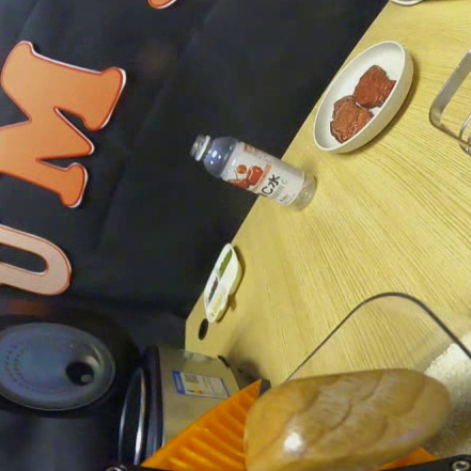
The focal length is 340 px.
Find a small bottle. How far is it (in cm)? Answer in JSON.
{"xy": [234, 161], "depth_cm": 44.5}
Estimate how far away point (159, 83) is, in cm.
59.3
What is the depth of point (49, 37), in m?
0.474
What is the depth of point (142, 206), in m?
0.739
